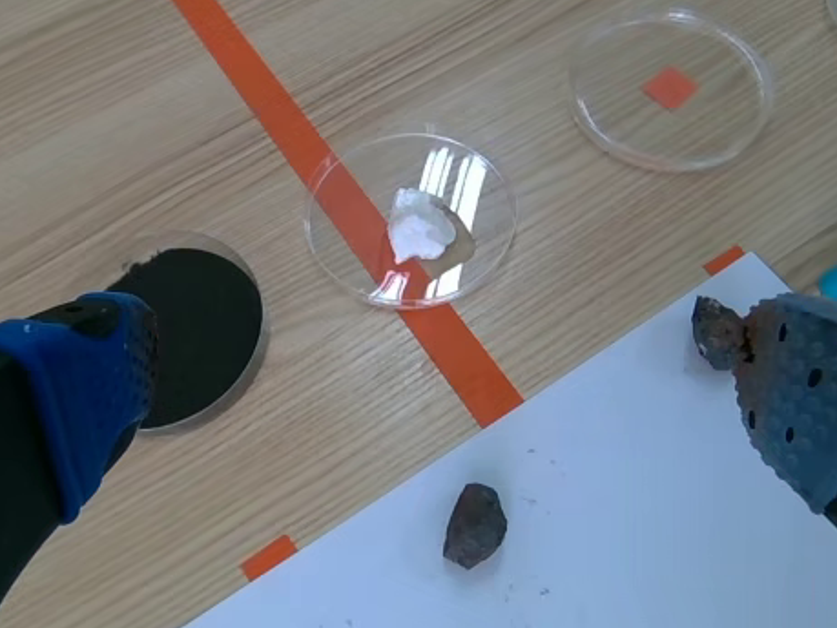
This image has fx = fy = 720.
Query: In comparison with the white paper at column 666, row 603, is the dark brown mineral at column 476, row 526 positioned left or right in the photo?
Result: left
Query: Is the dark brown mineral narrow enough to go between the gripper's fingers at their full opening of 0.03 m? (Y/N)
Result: Y
